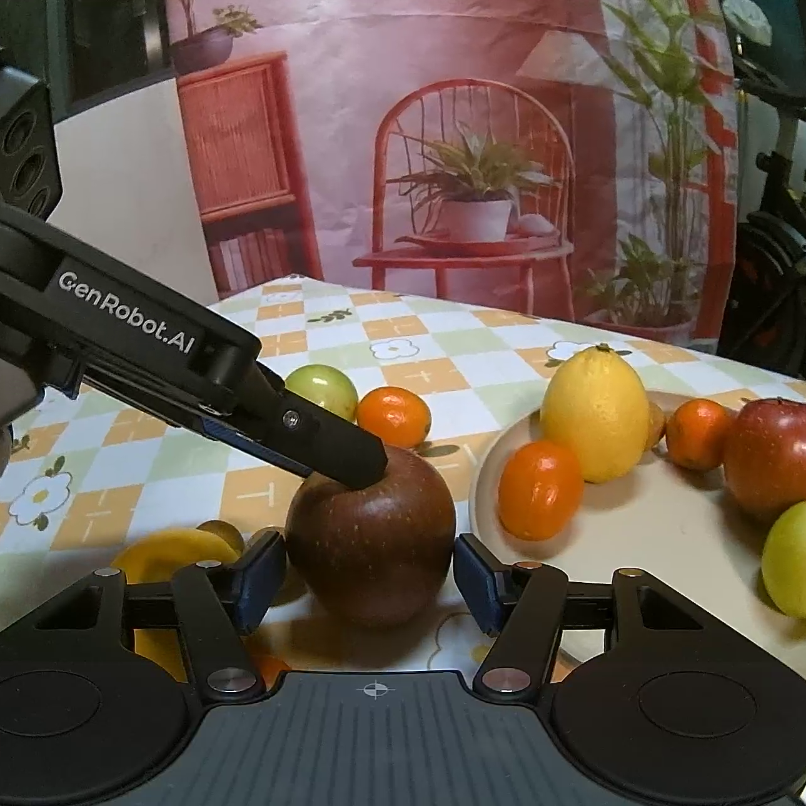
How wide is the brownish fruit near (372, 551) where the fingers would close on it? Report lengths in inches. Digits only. 1.9
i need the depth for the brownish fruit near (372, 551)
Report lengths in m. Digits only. 0.120
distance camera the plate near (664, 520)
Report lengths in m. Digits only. 0.181
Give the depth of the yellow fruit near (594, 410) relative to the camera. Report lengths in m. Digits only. 0.187
